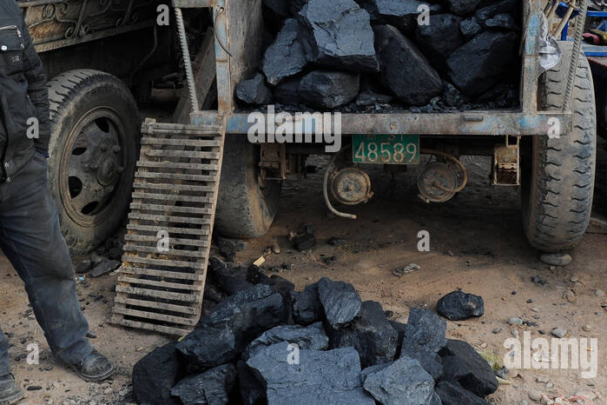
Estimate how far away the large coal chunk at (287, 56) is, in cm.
441.4
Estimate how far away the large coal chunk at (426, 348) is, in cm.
368.2
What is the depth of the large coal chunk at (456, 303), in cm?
439.5
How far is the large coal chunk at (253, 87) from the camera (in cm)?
437.1
